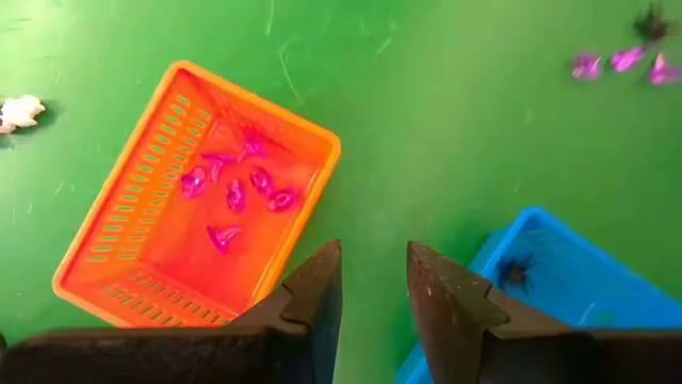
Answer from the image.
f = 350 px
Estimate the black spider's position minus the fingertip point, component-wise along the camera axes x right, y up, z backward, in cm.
(11.3, -3.5, -13.4)
